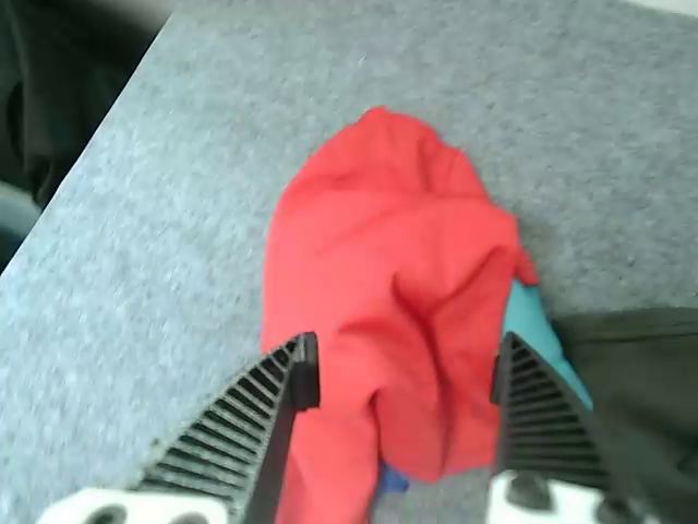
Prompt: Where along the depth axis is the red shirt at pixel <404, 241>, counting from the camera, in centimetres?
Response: about 26.7 centimetres

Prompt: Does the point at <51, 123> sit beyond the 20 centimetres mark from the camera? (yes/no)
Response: yes

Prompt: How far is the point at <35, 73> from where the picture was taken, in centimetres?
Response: about 48.0 centimetres

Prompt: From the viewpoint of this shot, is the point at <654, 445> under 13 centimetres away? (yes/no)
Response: no

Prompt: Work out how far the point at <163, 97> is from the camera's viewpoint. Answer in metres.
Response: about 0.440 metres

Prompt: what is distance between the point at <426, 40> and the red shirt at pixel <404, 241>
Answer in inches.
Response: about 8.9 inches

